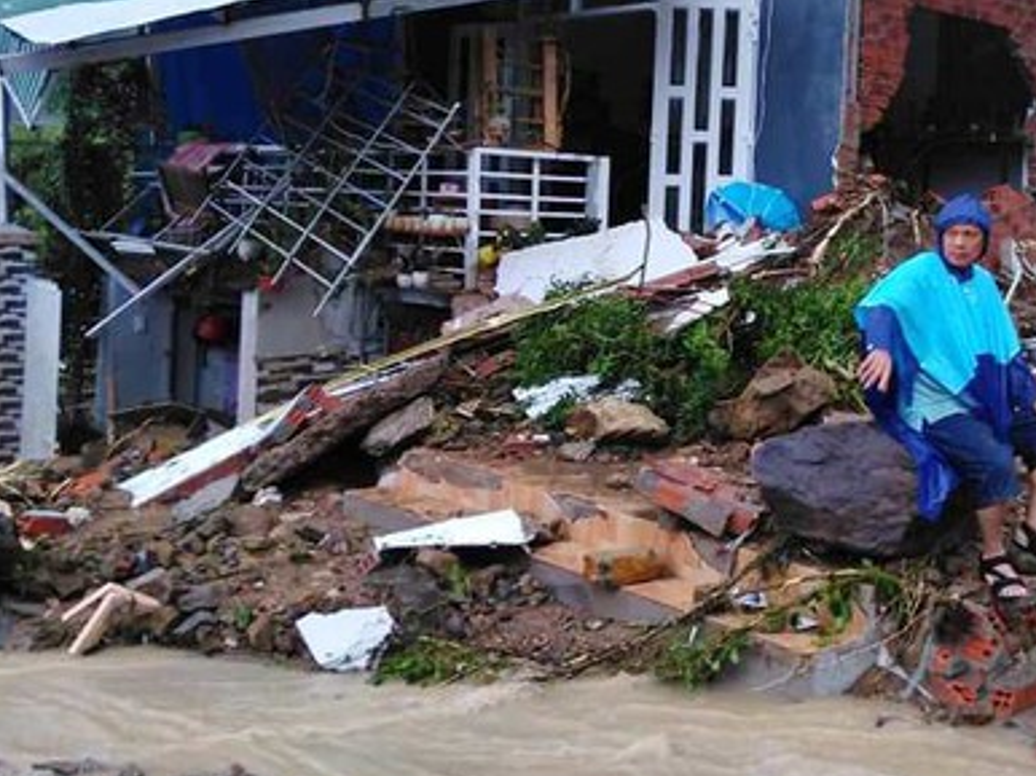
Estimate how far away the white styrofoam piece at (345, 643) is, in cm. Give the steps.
Opposite edges: (296, 631), (395, 624)
True span ≈ 36.1 cm
Span in pixels = √((395 − 296)² + (631 − 624)²) = 99 px
Focal length ≈ 1400 px
Depth = focal length × true span / span in pixels = 1400 × 36.1 / 99 = 510.5 cm
